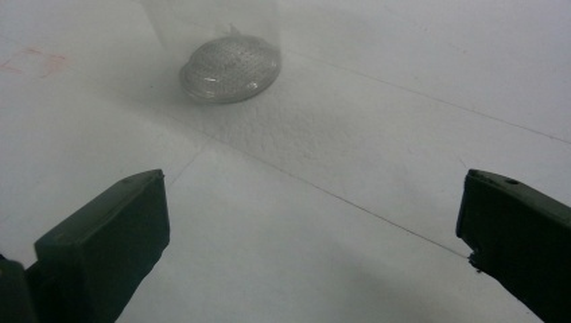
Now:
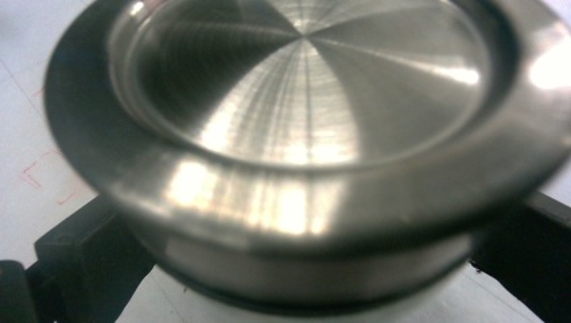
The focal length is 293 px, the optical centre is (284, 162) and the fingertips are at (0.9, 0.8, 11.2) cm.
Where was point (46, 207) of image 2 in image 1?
[31, 81]
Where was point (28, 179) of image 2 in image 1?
[8, 70]
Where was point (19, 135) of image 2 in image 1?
out of view
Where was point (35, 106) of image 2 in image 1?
out of view
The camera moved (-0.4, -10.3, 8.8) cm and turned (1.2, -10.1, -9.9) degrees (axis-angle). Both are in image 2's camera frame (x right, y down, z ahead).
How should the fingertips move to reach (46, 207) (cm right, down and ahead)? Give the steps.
In image 1: (31, 81)
Lens distortion: small
Without the rotation = (31, 81) rotated by (-1.2, 10.1, 9.9) degrees = (125, 64)
Parallax in y = 64 - 207 = -143 px
Pixels from centre = 64 - 162 = -98 px
Depth = (focal length * move down - pixels from centre * move ahead) / parallax = (293 * (-10.3) - (-98) * 8.8) / (-143) = (-3017.9 - (-862.4)) / (-143) = -2155.5 / (-143) = 15.1 cm
Right of the camera ≈ -12.4 cm
Down from the camera ≈ 2.4 cm
Offset = (right, down, depth) - fingertips = (-12.4, 2.4, 15.1) - (0.9, 0.8, 11.2) = (-13.3, 1.6, 3.9) cm
Between the fingers? no
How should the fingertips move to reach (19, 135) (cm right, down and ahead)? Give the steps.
In image 1: out of view, so can't triangulate
Estimated depth ≈ 19.4 cm
Right of the camera ≈ -17.7 cm
Down from the camera ≈ -1.8 cm
Offset = (right, down, depth) - fingertips = (-17.7, -1.8, 19.4) - (0.9, 0.8, 11.2) = (-18.6, -2.6, 8.2) cm
Between the fingers? no
